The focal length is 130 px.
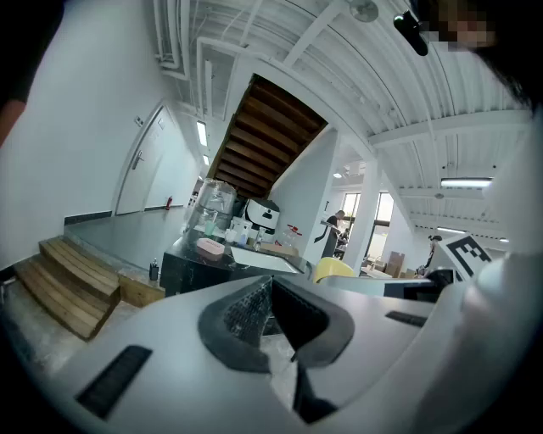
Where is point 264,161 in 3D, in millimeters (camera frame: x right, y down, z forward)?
(-145, -1036, 2333)

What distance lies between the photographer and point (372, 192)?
170.7 cm

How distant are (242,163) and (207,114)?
1301 millimetres

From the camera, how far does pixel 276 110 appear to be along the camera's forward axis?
1606 mm

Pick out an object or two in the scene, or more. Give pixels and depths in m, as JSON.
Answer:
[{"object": "soap dish", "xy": [210, 247], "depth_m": 0.548}]

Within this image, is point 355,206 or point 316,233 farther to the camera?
point 355,206

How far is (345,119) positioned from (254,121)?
1.330 m

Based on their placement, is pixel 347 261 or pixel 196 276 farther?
pixel 347 261

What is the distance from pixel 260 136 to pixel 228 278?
2196 millimetres

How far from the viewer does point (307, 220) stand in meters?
1.604

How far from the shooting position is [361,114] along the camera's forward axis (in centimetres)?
132.7

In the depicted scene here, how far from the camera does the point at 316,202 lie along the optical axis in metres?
1.579

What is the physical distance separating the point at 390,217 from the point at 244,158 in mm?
7205

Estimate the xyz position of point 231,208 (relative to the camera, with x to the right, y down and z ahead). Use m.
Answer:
(-0.611, -0.099, 1.871)

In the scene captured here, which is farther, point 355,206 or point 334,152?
point 355,206

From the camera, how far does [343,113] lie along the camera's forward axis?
4.262 feet

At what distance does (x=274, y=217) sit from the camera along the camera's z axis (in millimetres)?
2035

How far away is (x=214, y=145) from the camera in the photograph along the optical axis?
11.874ft
